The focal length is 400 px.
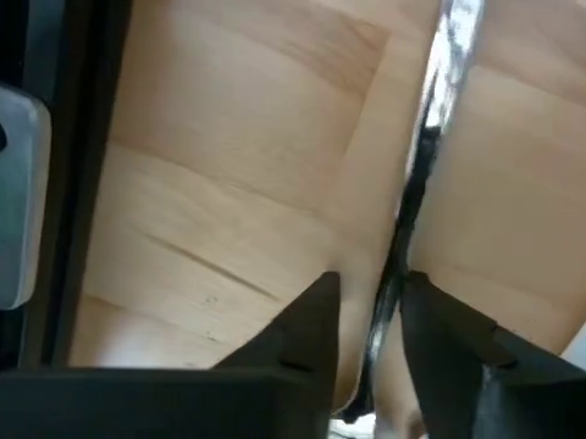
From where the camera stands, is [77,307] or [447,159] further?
[77,307]

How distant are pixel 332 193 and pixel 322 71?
2.9cm

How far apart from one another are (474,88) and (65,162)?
9.4 centimetres

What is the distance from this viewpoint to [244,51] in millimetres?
93

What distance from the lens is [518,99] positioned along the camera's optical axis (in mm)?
86

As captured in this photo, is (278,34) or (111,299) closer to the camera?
(278,34)

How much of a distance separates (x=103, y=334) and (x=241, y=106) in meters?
0.082

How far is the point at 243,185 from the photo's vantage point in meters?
0.103

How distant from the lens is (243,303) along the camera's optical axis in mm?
114

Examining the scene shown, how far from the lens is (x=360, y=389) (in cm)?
11.3

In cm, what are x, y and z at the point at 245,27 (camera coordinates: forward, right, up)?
(9.1, -1.1, 4.4)

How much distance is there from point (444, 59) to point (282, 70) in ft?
0.120

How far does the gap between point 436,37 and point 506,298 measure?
0.220 feet

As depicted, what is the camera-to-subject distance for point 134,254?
0.373 feet

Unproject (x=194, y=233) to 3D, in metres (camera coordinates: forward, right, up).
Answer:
(0.109, -0.026, -0.004)

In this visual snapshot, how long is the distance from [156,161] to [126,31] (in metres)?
0.031

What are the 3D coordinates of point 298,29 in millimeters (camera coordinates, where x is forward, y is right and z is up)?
(90, 1, 43)

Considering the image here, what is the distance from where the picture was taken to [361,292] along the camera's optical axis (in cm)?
10.6

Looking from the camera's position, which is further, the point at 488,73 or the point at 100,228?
the point at 100,228

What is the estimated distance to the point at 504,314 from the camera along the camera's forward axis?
0.331 feet

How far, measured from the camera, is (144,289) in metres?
0.117
